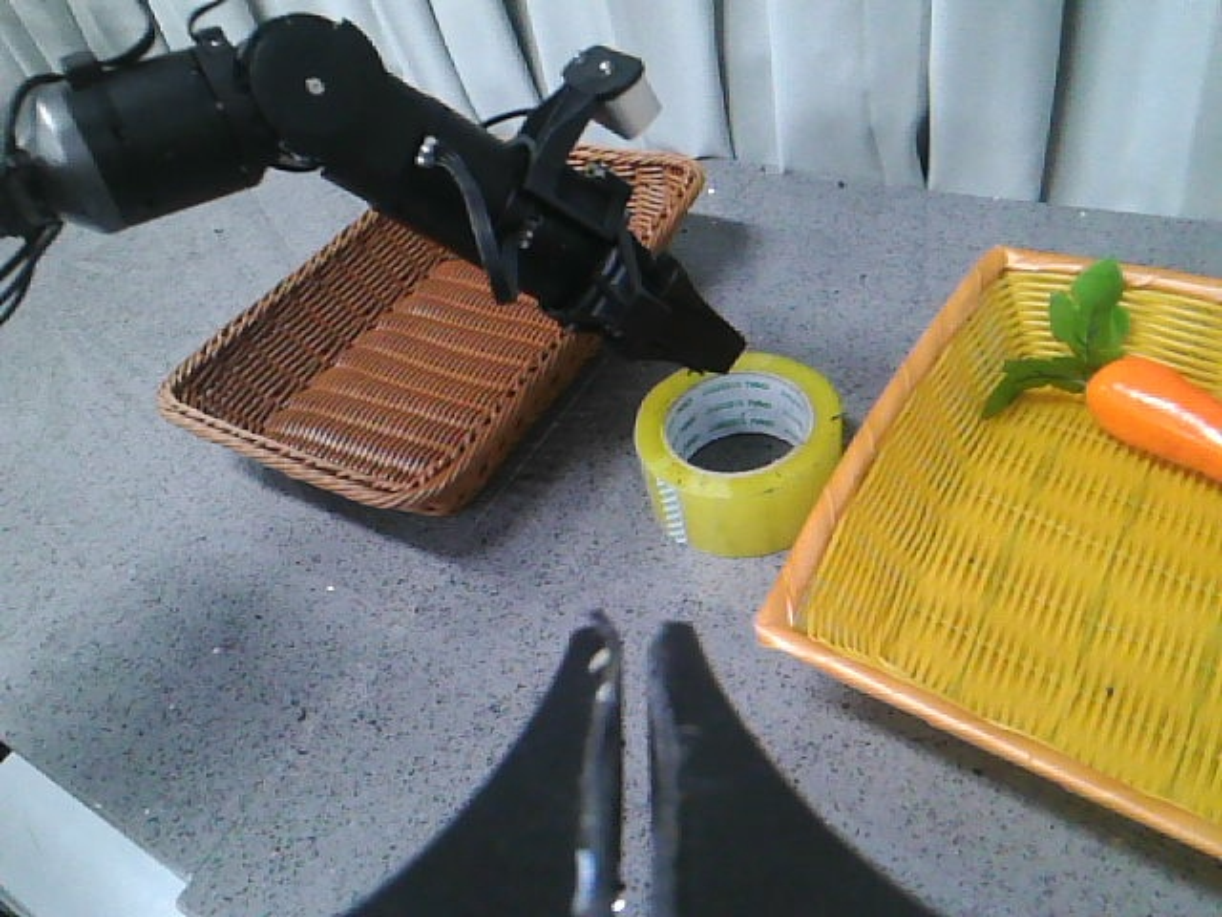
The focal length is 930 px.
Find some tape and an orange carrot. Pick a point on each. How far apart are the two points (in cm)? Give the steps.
Tape: at (732, 514), depth ≈ 47.4 cm
Orange carrot: at (1138, 400), depth ≈ 45.9 cm
Offset across the image ≈ 20.4 cm
Depth offset = 47.4 - 45.9 = 1.5 cm
Straight-line distance = sqrt(offset across the image^2 + depth offset^2) = sqrt(20.4^2 + 1.5^2) = 20.5 cm
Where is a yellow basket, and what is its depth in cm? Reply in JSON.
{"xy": [1007, 574], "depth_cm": 44.6}
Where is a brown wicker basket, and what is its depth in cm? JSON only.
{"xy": [375, 381], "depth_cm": 65.4}
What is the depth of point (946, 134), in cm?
65.7
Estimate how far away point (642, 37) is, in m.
0.73
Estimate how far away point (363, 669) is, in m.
0.50
